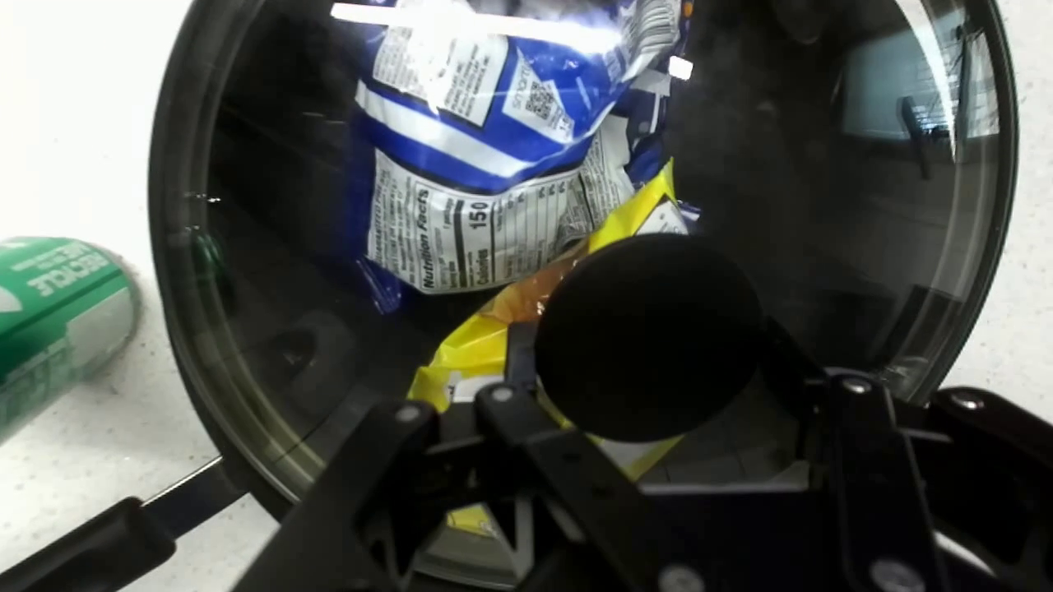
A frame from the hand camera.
The distance from the camera to the black lid knob near (651, 330) is 151 millimetres.
The physical width of the black lid knob near (651, 330) comes out to 57 millimetres.
